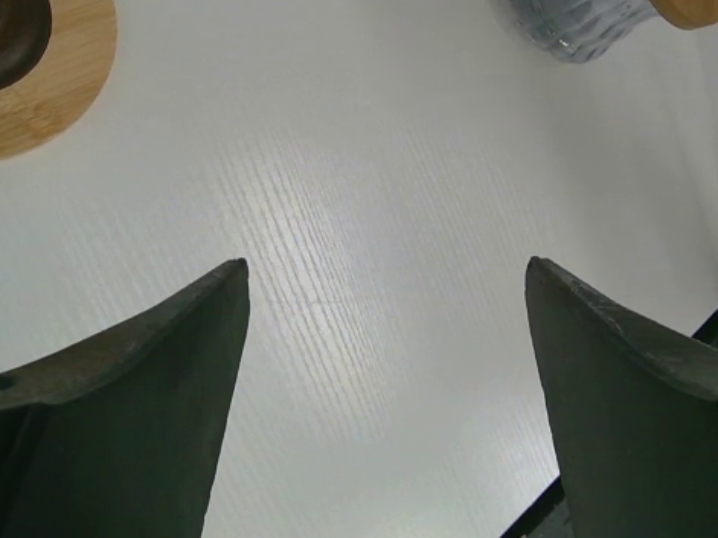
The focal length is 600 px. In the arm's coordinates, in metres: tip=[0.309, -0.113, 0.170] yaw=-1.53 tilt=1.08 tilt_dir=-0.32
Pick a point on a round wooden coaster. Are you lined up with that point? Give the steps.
Round wooden coaster: pixel (0, 124)
Where the gripper would land if lowered vertically: (207, 265)
Error right in the image ≈ -0.086 m
Error up in the image ≈ 0.057 m
Image right, in the arm's axes = (cos(yaw), sin(yaw)) = (cos(-1.53), sin(-1.53)) = (0.041, -0.999)
Image up, in the arm's axes = (-sin(yaw), cos(yaw)) = (0.999, 0.041)
Move = error right * image right + error up * image up = -0.086 * (0.041, -0.999) + 0.057 * (0.999, 0.041) = (0.053, 0.088) m
Goal = tip + move = (0.309, -0.113) + (0.053, 0.088) = (0.362, -0.025) m
Distance to move = sqrt(0.053^2 + 0.088^2) = 0.103 m
Lined up (within 0.02 m)? 0.103 >= 0.02, so no
